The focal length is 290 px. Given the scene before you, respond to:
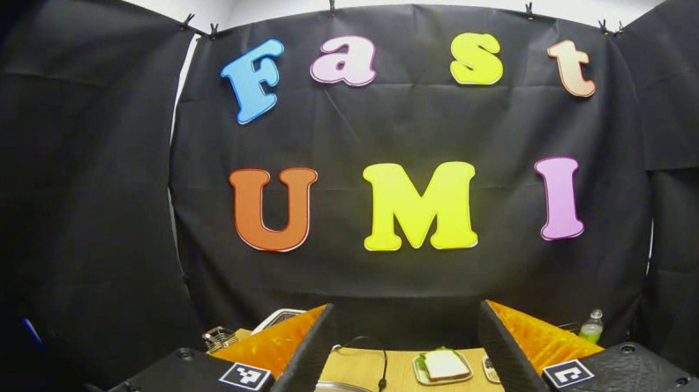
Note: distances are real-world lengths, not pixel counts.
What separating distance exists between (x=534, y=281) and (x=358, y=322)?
55.8cm

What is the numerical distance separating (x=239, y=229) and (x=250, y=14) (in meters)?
1.041

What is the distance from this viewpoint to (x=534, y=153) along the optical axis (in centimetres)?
72.0

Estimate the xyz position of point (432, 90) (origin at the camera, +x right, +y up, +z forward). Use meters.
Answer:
(0.249, 0.379, 0.797)

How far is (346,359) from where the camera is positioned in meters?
0.680

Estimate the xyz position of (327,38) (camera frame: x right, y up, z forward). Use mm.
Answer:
(-111, 640, 875)

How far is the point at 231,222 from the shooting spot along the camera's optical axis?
877 mm

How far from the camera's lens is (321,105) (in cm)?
85.5

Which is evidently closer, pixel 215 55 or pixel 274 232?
pixel 274 232

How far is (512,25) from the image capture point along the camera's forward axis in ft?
2.508

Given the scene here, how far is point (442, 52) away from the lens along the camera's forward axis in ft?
2.622

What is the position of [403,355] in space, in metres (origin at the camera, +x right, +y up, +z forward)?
(0.127, -0.526, 0.683)

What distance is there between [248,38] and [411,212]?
1001 millimetres

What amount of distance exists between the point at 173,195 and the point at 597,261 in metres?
1.485

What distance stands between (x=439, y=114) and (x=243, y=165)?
65.4 centimetres

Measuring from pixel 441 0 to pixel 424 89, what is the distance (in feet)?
1.707

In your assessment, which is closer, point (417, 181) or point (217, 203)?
point (417, 181)

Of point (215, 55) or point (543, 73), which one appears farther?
point (215, 55)

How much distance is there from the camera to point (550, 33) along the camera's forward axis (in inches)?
28.73

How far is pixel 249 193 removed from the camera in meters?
0.869

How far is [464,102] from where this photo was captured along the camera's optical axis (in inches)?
30.53
